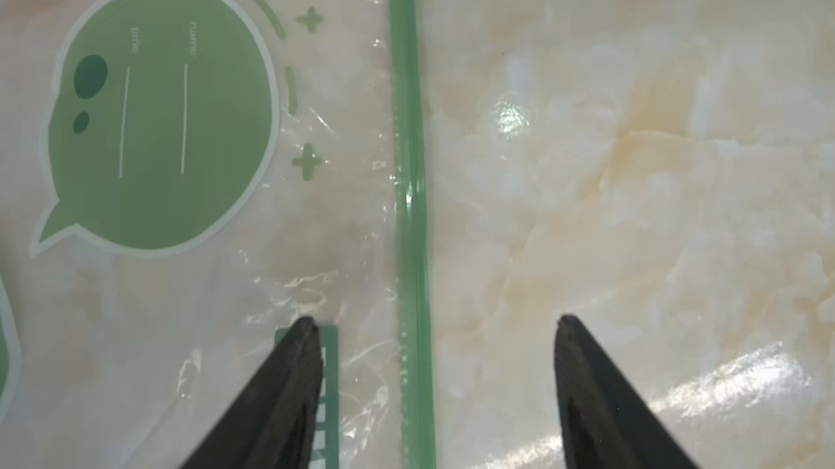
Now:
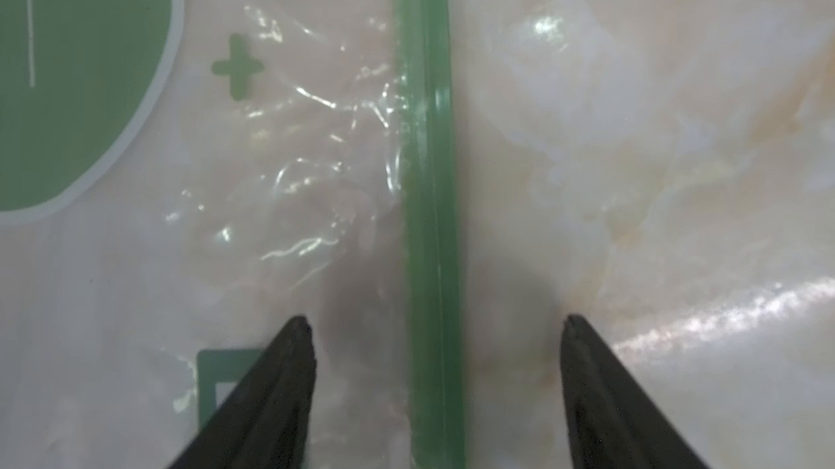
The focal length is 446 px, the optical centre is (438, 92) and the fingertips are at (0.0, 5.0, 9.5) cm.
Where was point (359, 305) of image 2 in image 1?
[372, 297]
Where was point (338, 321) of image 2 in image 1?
[359, 307]
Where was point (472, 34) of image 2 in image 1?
[435, 143]
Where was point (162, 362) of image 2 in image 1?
[250, 337]
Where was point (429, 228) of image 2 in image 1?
[412, 251]
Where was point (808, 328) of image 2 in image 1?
[612, 300]
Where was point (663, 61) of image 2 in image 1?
[532, 158]
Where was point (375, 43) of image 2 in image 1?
[383, 148]
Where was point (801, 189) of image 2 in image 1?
[604, 224]
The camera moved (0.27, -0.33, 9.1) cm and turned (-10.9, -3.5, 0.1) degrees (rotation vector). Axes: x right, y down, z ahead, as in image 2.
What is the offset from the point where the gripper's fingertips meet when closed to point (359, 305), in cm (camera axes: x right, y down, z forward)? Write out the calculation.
Same point in image 1: (372, 297)
Lens distortion: small
Without the rotation = (372, 297) rotated by (10.9, 3.5, -0.1) degrees = (403, 200)
Parallax in y = 200 - 305 = -105 px
Pixels from centre = 200 - 92 = 108 px
Depth = (focal length * move down - pixels from centre * move ahead) / parallax = (446 * (-0.33) - 108 * 9.1) / (-105) = (-147.18 - 982.8) / (-105) = -1129.98 / (-105) = 10.8 cm
Right of the camera: about -1.9 cm
Down from the camera: about 4.9 cm
Offset = (right, down, depth) - fingertips = (-1.9, 4.9, 10.8) - (0.0, 5.0, 9.5) = (-1.9, -0.1, 1.3) cm
If I closed now, would that point be between the fingertips? maybe
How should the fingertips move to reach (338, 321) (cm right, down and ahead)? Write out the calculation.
Same point in image 1: (359, 307)
Lens distortion: small
Without the rotation = (359, 307) rotated by (10.9, 3.5, -0.1) degrees = (392, 209)
Parallax in y = 209 - 321 = -112 px
Pixels from centre = 209 - 92 = 117 px
Depth = (focal length * move down - pixels from centre * move ahead) / parallax = (446 * (-0.33) - 117 * 9.1) / (-112) = (-147.18 - 1064.7) / (-112) = -1211.88 / (-112) = 10.8 cm
Right of the camera: about -2.4 cm
Down from the camera: about 5.2 cm
Offset = (right, down, depth) - fingertips = (-2.4, 5.2, 10.8) - (0.0, 5.0, 9.5) = (-2.4, 0.2, 1.3) cm
If I closed now, would that point be between the fingertips? maybe
